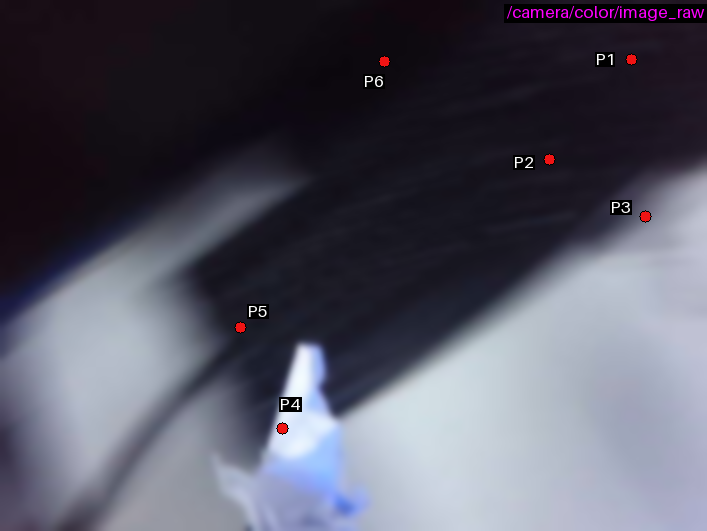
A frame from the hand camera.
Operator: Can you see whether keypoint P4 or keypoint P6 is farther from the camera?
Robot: Keypoint P6
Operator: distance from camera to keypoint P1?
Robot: Roughly 38.0 centimeters
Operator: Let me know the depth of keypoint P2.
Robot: Roughly 37.9 centimeters
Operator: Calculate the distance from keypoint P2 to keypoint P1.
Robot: Roughly 7.8 centimeters
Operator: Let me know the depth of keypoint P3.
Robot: Roughly 36.7 centimeters
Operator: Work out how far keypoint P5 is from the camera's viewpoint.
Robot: Roughly 41.8 centimeters
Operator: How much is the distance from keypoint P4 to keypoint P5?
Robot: Roughly 34.2 centimeters
